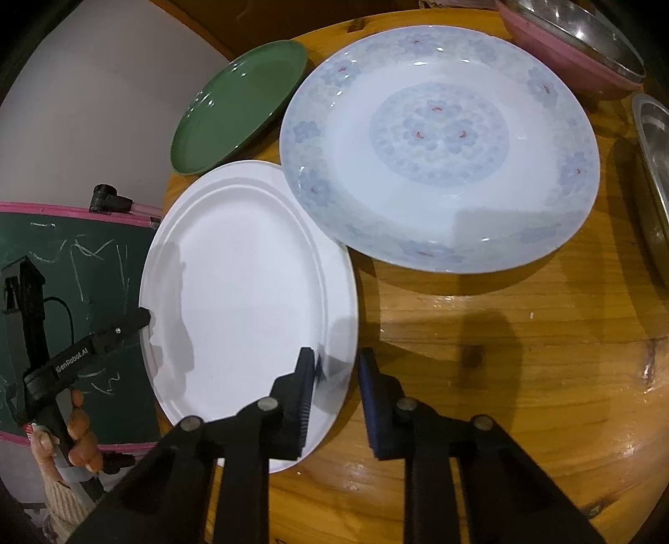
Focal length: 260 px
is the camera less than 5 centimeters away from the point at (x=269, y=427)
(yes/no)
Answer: no
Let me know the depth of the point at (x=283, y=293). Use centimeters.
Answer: Estimated at 14.7 centimeters.
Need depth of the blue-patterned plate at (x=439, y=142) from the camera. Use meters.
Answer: It's roughly 0.117 meters from the lens.
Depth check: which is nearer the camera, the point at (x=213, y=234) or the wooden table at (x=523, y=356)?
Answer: That would be the wooden table at (x=523, y=356).
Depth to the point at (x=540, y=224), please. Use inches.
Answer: Depth: 3.4 inches.
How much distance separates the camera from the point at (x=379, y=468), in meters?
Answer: Close to 0.120 meters.
